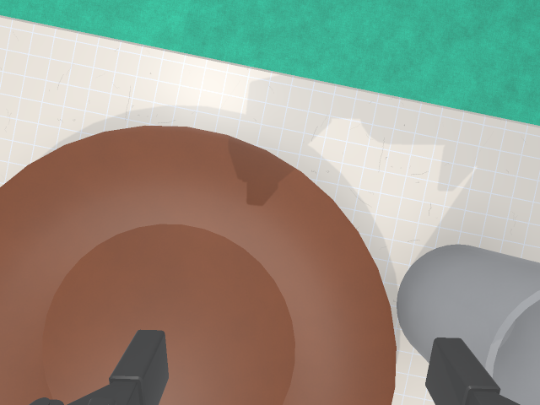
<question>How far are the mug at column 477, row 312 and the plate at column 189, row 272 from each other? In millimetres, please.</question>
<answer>roughly 148 millimeters</answer>
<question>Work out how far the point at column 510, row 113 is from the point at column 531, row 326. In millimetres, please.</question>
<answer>roughly 1107 millimeters</answer>
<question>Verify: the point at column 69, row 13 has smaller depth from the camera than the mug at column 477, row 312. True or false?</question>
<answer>false</answer>
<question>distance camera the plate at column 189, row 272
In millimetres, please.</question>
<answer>roughly 200 millimeters</answer>
